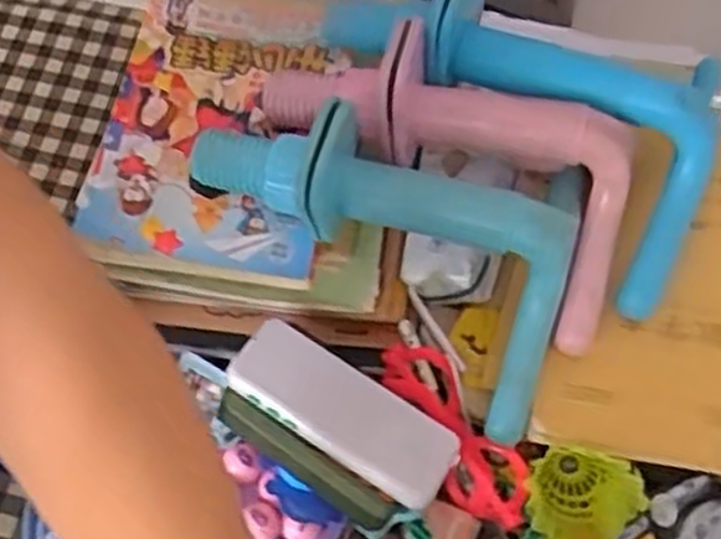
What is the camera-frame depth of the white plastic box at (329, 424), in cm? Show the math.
Edge pixels: (243, 347), (444, 480)
Real size parallel to the image plane ≈ 13.4 cm
Size in the image = sqrt((444 - 243)^2 + (480 - 347)^2) = 241 px
Focal length ≈ 910 px
Depth = focal length * real size / size in the image = 910 * 13.4 / 241 = 50.6 cm
